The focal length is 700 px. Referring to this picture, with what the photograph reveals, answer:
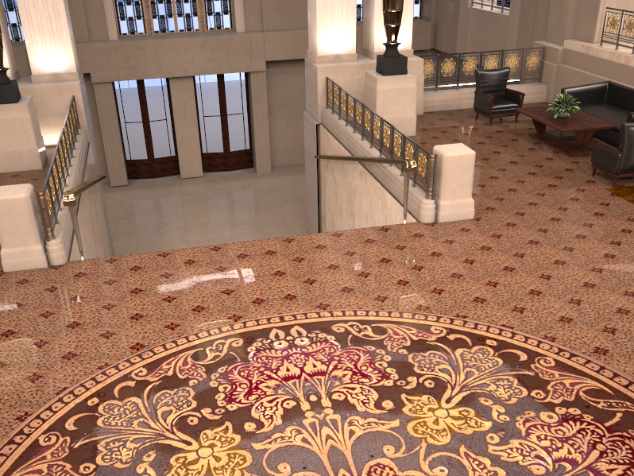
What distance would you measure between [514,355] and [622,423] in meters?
1.05

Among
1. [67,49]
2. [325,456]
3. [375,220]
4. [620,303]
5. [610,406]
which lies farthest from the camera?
[67,49]

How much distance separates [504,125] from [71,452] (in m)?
9.74

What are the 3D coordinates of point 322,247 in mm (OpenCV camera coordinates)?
(56, 110, 7757)

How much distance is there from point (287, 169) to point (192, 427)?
15.7 metres

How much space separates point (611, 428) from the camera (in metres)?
4.79

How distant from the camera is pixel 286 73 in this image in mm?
19709

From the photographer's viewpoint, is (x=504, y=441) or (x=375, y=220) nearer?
(x=504, y=441)

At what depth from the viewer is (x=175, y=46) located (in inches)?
715

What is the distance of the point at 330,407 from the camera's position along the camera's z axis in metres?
5.08

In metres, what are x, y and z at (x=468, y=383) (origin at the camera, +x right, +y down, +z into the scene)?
(1.17, 1.12, 5.33)

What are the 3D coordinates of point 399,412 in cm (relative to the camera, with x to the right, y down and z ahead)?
(60, 127, 500)

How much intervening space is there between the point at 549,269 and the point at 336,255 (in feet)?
7.17

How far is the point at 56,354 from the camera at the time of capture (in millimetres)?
5814

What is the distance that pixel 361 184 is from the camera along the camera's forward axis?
10.5m

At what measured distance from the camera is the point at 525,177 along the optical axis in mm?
9780

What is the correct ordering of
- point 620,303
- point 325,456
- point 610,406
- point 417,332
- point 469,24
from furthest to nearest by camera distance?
point 469,24, point 620,303, point 417,332, point 610,406, point 325,456

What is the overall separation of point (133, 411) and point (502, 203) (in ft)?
18.2

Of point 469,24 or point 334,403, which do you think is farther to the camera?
point 469,24

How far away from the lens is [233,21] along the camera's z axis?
19.1 m

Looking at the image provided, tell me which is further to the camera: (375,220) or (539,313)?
(375,220)

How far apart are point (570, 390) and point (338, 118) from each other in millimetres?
7582

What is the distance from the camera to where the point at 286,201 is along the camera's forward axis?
17866 mm
